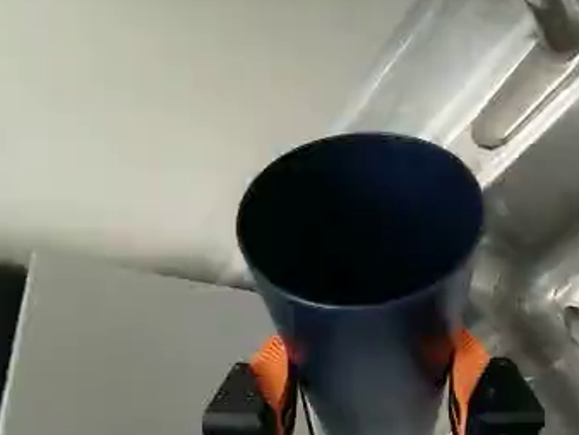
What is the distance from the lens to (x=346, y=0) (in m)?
0.422

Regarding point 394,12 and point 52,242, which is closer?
point 394,12

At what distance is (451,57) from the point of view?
44.1 centimetres

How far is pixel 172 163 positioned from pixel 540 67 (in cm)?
40.3

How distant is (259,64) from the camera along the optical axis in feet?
1.483

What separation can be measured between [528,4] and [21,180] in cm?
52.2

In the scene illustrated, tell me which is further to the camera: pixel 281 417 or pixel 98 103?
pixel 98 103

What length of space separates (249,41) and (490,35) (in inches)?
9.80

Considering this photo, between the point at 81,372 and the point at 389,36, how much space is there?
1.476 feet

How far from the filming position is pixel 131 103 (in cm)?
46.2

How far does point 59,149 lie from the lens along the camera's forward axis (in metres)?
0.484

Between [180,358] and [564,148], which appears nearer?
[564,148]

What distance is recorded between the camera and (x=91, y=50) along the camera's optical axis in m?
0.423

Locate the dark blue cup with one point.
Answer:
[379, 358]

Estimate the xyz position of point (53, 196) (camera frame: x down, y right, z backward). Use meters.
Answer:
(-0.019, -0.257, -0.521)

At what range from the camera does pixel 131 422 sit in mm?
392

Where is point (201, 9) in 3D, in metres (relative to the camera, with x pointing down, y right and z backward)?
(-0.182, -0.074, -0.412)

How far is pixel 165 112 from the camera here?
47.3 centimetres
